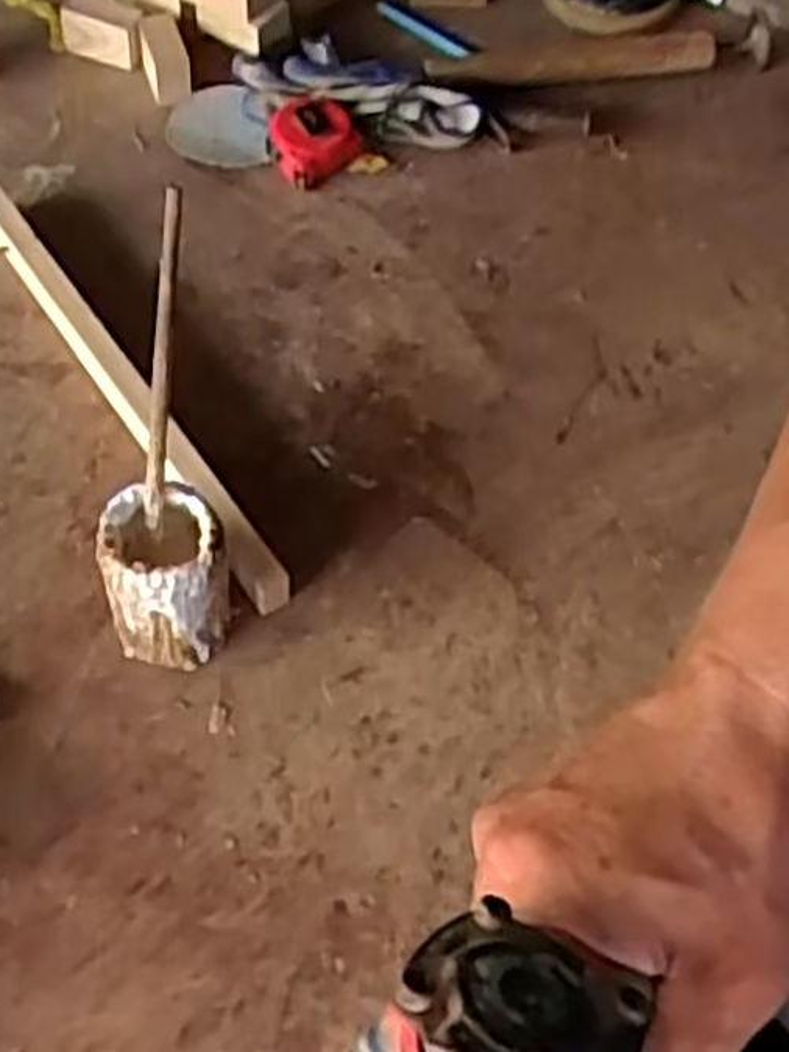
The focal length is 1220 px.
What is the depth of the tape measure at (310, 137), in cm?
89.9
